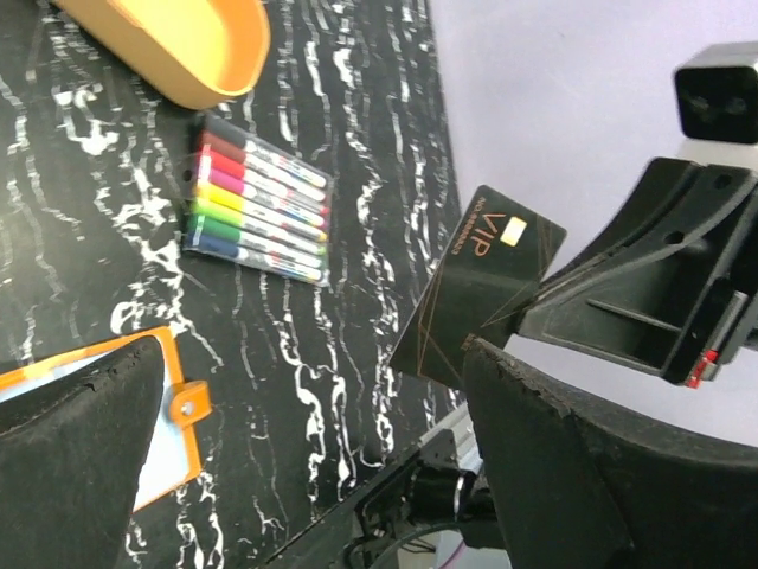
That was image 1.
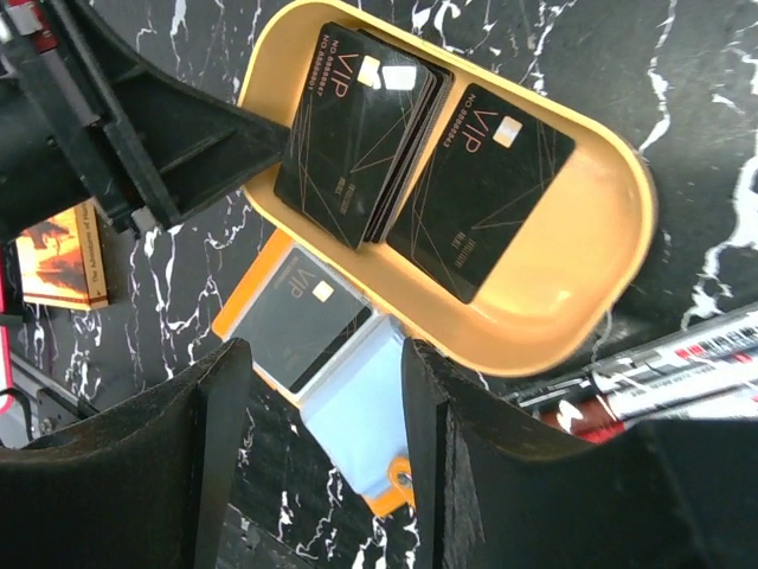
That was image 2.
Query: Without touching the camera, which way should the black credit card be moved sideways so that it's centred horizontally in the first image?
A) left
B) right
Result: A
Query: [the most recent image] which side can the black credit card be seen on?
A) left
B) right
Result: B
